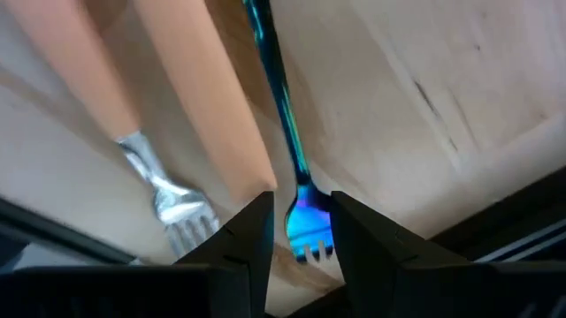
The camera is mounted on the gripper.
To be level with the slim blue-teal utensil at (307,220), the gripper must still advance 1.1 cm.
